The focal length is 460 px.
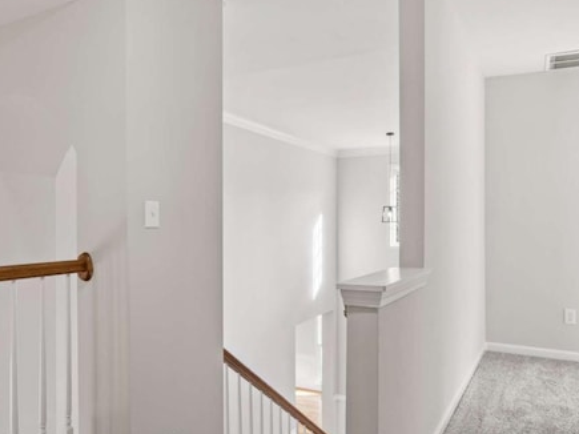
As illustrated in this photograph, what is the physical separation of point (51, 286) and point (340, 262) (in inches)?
230

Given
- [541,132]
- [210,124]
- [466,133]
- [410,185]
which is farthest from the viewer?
[541,132]

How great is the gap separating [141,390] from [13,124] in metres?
1.56

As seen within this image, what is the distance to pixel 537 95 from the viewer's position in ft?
11.8

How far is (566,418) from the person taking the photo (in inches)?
94.8

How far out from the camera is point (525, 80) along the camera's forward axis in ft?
12.0

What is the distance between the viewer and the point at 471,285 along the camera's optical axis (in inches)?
127

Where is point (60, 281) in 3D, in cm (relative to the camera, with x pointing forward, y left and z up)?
(243, 112, -32)

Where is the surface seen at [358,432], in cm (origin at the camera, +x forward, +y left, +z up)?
(154, -24, -73)

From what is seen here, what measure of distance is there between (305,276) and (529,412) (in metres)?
4.66

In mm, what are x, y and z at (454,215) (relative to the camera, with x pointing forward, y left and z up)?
(2607, -970, 11)

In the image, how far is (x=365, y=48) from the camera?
3148 millimetres

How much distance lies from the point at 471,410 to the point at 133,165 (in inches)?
88.7

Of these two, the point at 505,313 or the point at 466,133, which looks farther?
the point at 505,313

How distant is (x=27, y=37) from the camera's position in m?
2.34

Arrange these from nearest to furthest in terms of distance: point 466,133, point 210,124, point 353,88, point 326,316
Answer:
point 210,124 → point 466,133 → point 353,88 → point 326,316

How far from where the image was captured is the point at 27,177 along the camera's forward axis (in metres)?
2.63

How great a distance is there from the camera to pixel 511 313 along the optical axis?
369 cm

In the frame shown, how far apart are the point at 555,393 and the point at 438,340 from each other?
46.0 inches

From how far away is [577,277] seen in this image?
3.45 meters

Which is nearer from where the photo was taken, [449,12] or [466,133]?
[449,12]

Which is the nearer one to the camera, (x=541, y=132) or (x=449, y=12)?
(x=449, y=12)

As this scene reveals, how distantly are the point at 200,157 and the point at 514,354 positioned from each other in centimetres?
301
